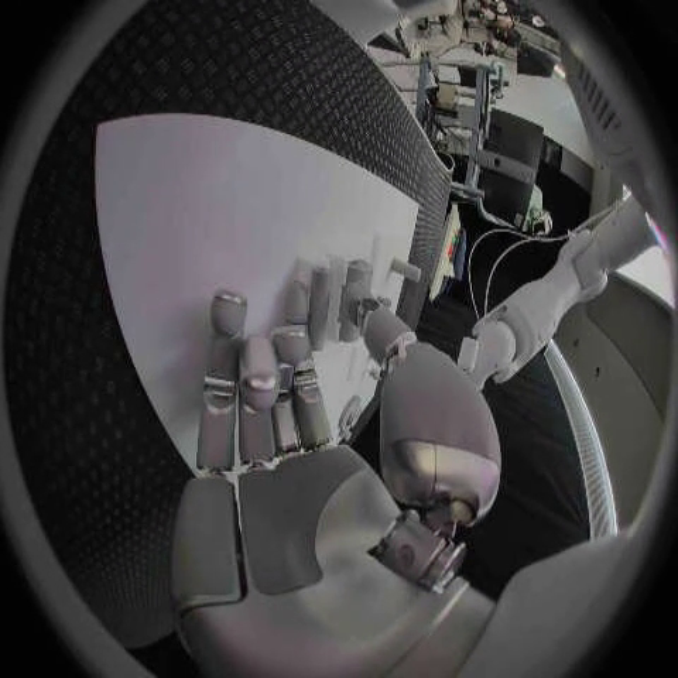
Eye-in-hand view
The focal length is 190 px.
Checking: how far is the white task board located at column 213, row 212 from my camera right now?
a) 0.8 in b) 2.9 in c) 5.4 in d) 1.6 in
b
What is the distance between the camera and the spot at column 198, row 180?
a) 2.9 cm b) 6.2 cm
b
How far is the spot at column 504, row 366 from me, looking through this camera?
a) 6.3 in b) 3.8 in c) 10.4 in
c
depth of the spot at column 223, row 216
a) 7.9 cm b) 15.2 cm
a
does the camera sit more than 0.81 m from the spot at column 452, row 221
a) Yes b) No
a
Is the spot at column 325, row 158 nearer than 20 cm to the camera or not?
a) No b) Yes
b
